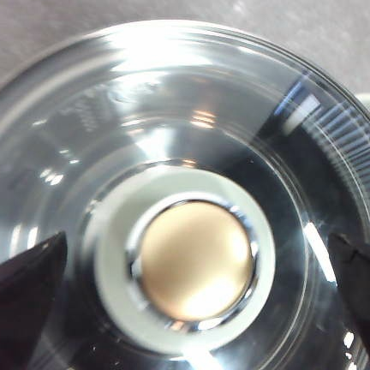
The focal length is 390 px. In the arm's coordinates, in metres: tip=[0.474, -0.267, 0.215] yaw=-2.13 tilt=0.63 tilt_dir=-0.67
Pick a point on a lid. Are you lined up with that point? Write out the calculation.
Lid: at (175, 174)
Where the gripper would land if it went straight down: (196, 244)
Offset right in the picture ≈ -0.008 m
Offset up in the picture ≈ 0.029 m
Picture right, in the arm's axes = (cos(yaw), sin(yaw)) = (cos(-2.13), sin(-2.13)) = (-0.531, -0.848)
Picture up, in the arm's axes = (-sin(yaw), cos(yaw)) = (0.848, -0.531)
Move = offset right × picture right + offset up × picture up = -0.008 × (-0.531, -0.848) + 0.029 × (0.848, -0.531) = (0.029, -0.009) m
Goal = tip + move = (0.474, -0.267) + (0.029, -0.009) = (0.503, -0.276) m
Distance to move = √(0.029² + (-0.009)²) = 0.030 m
Lined up (within 0.02 m)? 0.030 ≥ 0.02, so no
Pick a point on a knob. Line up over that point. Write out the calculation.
Knob: at (190, 263)
Where the gripper would land if it went straight down: (196, 244)
Offset right in the picture ≈ -0.002 m
Offset up in the picture ≈ -0.006 m
Picture right, in the arm's axes = (cos(yaw), sin(yaw)) = (cos(-2.13), sin(-2.13)) = (-0.531, -0.848)
Picture up, in the arm's axes = (-sin(yaw), cos(yaw)) = (0.848, -0.531)
Move = offset right × picture right + offset up × picture up = -0.002 × (-0.531, -0.848) + (-0.006) × (0.848, -0.531) = (-0.004, 0.005) m
Goal = tip + move = (0.474, -0.267) + (-0.004, 0.005) = (0.470, -0.262) m
Distance to move = √((-0.004)² + 0.005²) = 0.006 m
Lined up before the move (within 0.02 m)? 0.006 < 0.02, so yes
